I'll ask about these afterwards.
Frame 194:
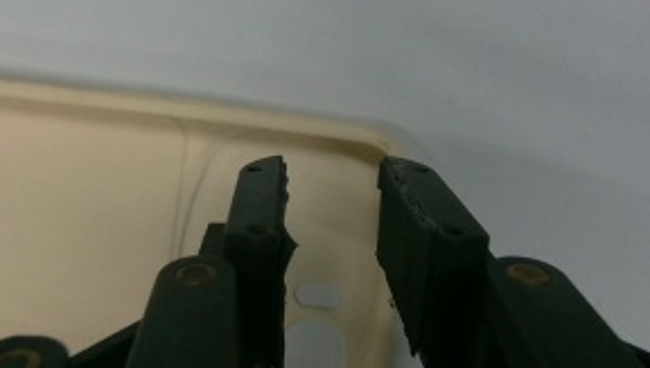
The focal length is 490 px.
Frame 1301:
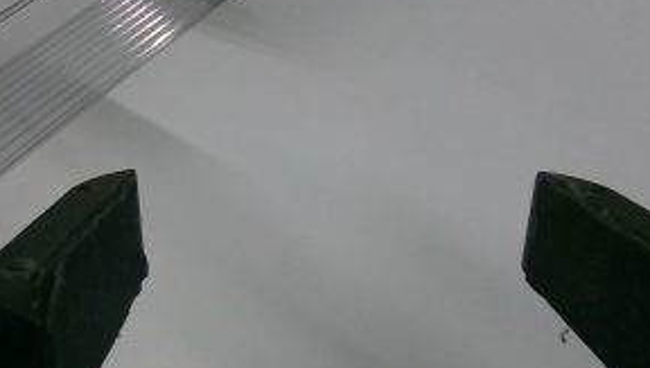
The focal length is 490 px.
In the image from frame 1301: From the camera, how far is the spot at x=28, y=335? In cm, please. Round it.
approximately 6 cm
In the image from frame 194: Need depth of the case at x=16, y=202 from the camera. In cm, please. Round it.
approximately 13 cm
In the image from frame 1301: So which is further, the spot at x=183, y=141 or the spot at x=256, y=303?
the spot at x=183, y=141
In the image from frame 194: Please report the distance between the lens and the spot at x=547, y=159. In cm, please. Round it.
approximately 13 cm
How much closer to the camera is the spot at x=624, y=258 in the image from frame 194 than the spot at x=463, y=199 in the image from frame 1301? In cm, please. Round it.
8 cm
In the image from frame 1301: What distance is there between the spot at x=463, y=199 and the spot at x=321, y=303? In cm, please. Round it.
approximately 8 cm
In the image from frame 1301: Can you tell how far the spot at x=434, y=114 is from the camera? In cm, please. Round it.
approximately 25 cm
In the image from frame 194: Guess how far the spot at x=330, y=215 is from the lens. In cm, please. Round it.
approximately 13 cm
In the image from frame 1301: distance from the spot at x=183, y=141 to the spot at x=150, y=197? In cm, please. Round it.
approximately 4 cm
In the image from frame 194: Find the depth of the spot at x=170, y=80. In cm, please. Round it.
approximately 13 cm
